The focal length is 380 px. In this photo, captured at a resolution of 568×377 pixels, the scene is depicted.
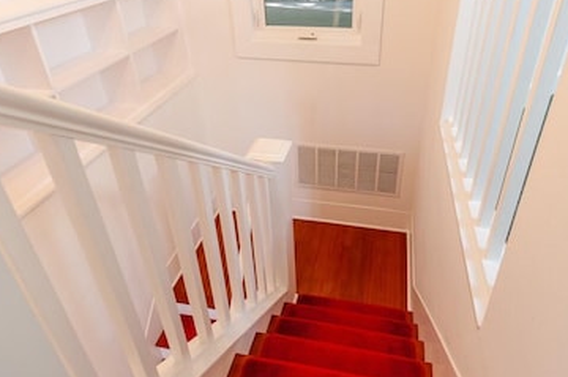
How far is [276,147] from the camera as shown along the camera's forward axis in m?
1.65

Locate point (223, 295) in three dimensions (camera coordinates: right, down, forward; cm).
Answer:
(-20, 35, 135)

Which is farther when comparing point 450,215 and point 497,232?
point 450,215

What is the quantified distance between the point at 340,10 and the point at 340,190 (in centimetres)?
138

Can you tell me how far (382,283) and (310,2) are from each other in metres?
2.03

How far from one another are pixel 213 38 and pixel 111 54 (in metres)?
0.75

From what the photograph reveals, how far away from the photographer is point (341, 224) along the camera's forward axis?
10.5 feet

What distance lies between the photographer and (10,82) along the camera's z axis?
1614 millimetres

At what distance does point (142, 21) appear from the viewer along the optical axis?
7.76 feet

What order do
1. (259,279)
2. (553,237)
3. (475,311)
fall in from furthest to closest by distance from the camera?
(259,279) → (475,311) → (553,237)

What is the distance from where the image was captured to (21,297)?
1.81 ft

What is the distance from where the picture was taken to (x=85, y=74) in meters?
1.80

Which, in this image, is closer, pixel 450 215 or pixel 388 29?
pixel 450 215

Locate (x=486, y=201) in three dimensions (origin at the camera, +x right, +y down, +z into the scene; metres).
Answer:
(0.66, 0.03, 1.19)

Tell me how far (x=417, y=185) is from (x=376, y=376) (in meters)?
1.46

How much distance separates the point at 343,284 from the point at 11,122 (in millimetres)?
2529

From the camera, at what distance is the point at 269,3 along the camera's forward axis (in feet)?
7.89

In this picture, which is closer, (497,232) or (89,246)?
(89,246)

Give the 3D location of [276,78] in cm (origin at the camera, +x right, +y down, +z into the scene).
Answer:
(-4, -79, 257)

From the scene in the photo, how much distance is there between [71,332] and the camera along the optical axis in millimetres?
775

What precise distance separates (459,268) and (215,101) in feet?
6.90

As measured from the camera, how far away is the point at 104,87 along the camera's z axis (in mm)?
2127

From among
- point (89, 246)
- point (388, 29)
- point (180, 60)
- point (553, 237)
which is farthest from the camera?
point (180, 60)
